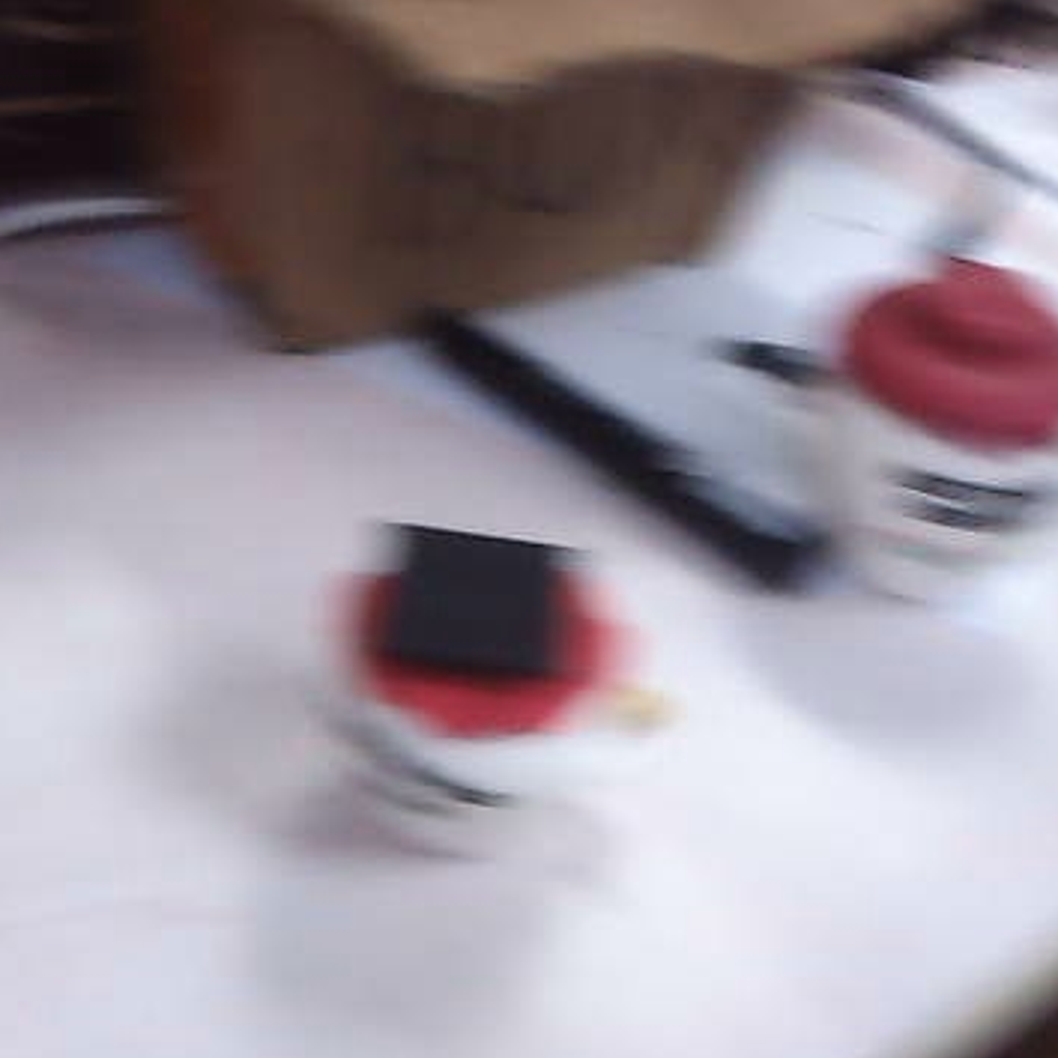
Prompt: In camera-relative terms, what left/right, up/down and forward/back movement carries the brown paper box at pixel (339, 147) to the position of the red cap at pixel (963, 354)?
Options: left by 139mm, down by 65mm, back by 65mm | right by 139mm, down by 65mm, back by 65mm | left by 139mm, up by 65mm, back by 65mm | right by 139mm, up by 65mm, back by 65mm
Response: right by 139mm, down by 65mm, back by 65mm

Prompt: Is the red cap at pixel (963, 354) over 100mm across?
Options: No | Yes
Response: No

